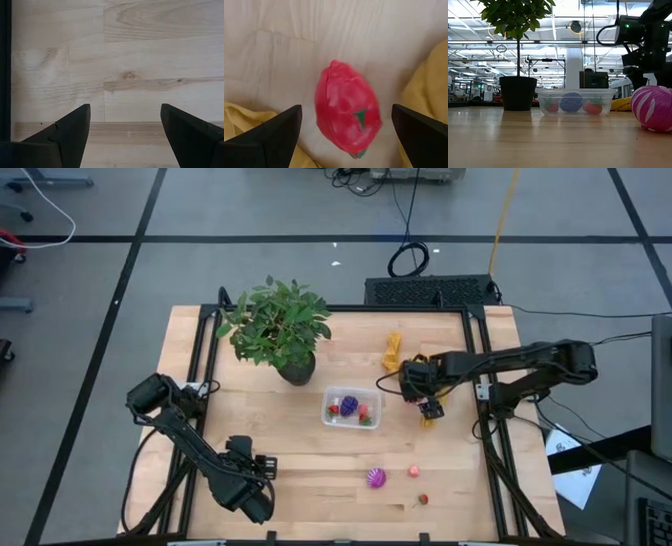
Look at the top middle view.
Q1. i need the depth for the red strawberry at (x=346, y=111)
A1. 9.4 cm.

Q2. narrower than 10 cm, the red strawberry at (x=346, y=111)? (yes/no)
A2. Yes.

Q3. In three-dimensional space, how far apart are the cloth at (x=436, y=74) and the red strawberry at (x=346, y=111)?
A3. 7.8 cm.

